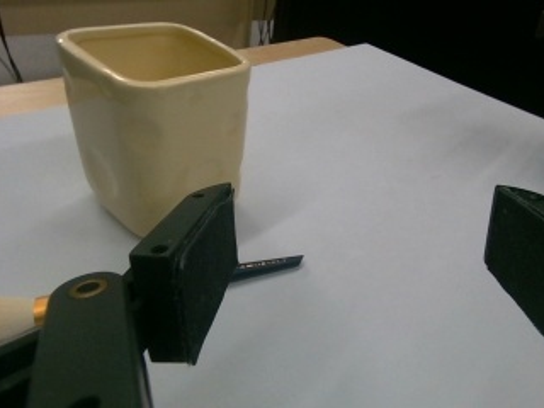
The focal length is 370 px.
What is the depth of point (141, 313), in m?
0.068
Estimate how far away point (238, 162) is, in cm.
25.2
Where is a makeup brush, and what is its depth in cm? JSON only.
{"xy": [0, 317], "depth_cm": 17.8}
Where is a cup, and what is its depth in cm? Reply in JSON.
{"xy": [186, 147], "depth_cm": 20.4}
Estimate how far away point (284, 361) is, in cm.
20.1
